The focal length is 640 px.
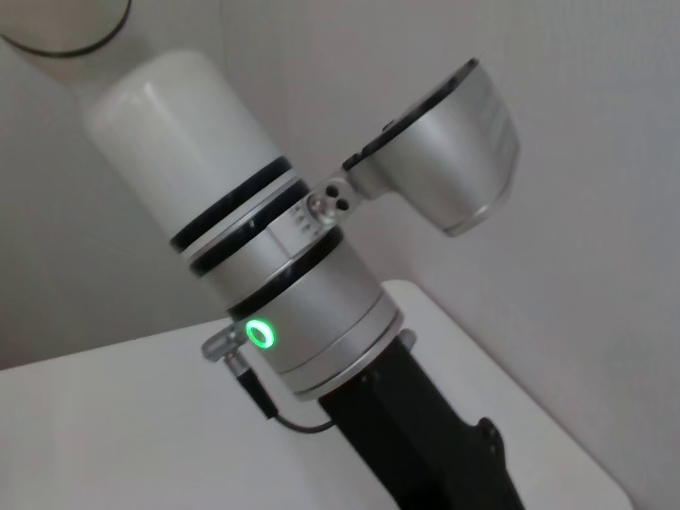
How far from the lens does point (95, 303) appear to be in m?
1.41

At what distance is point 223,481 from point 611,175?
402mm

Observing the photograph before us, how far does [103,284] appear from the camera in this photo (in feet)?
4.57

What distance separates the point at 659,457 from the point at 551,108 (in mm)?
294

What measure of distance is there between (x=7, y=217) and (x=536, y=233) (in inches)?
42.63

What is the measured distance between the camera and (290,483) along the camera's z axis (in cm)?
54.7

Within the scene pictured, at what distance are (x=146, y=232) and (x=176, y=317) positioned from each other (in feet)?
0.76

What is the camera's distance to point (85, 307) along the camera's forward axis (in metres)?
1.41

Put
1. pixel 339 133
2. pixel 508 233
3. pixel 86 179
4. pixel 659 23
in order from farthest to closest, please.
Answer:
pixel 86 179 > pixel 339 133 > pixel 508 233 > pixel 659 23

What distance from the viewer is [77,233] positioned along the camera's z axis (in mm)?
1327

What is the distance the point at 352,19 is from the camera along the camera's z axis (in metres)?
0.81

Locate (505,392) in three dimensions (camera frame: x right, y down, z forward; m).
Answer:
(0.160, 0.138, 0.654)

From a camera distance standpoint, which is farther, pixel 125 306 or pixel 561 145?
pixel 125 306

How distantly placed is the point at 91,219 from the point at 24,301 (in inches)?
9.56

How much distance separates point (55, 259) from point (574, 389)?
1113 millimetres

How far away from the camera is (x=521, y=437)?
599 mm

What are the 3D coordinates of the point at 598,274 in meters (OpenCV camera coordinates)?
(0.207, 0.015, 0.534)

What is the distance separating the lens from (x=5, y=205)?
126.2cm

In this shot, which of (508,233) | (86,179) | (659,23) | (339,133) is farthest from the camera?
(86,179)

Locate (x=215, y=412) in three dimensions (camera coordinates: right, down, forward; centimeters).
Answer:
(-12.7, 15.1, 62.4)

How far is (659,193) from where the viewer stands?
0.46 meters

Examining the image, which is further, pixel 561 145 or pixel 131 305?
pixel 131 305

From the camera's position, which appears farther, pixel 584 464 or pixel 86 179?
pixel 86 179
